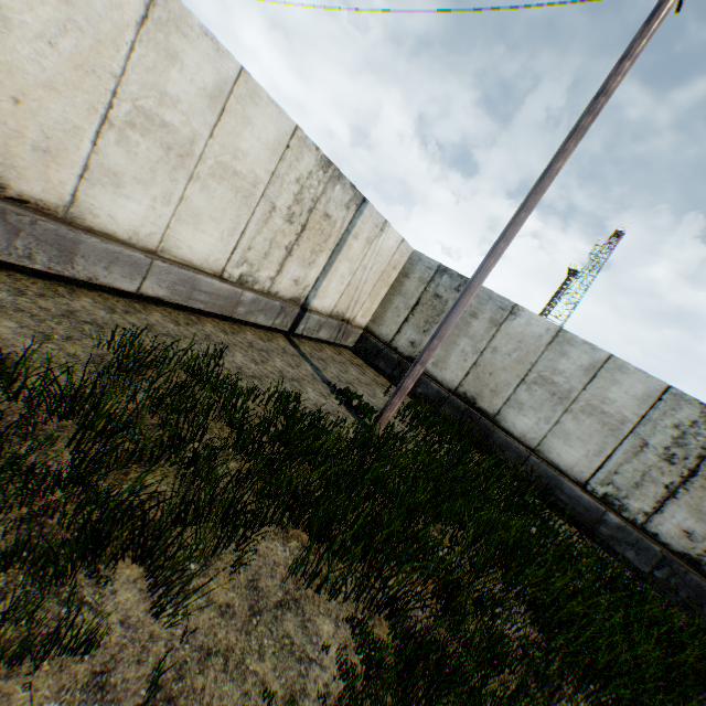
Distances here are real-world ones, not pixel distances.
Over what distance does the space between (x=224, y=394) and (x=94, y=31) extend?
4.13m

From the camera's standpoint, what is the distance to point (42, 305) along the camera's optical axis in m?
4.18

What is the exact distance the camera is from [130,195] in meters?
4.82

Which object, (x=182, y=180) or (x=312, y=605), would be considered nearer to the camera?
(x=312, y=605)

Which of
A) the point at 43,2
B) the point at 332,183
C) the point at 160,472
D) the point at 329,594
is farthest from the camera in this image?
the point at 332,183

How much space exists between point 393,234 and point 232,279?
4.90 meters

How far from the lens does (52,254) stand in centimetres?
453

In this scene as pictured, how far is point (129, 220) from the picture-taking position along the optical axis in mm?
4973

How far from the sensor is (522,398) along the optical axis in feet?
29.7

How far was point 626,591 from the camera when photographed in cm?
533

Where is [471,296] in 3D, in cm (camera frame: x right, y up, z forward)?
(190, 91, 567)

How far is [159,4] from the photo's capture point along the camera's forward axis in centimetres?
398

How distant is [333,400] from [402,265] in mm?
5920

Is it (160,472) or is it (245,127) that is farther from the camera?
(245,127)

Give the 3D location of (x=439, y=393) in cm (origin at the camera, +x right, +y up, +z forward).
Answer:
(247, -115, 1005)

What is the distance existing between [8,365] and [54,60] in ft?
10.8

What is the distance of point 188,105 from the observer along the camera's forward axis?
4707 millimetres

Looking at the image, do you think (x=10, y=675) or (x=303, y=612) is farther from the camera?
(x=303, y=612)

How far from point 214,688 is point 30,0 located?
5.84 m

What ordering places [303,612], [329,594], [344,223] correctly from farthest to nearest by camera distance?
[344,223] → [329,594] → [303,612]

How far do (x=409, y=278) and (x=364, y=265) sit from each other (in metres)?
1.97

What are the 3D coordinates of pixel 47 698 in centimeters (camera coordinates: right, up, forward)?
(-134, -152, 156)

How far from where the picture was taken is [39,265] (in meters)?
4.50
